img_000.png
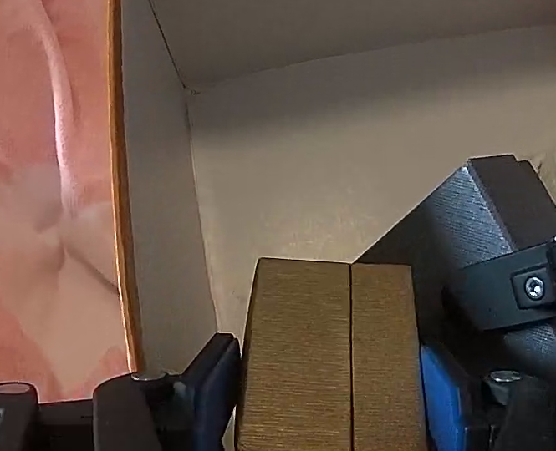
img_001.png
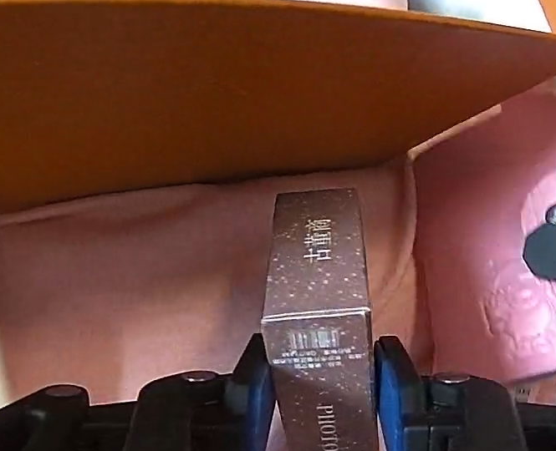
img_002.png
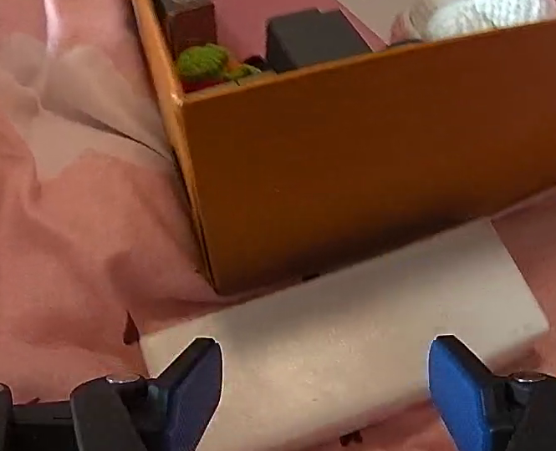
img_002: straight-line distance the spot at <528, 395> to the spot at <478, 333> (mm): 148
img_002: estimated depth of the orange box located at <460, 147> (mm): 232
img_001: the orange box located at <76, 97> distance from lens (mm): 125
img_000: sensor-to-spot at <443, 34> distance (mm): 300
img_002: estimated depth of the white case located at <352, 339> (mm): 239
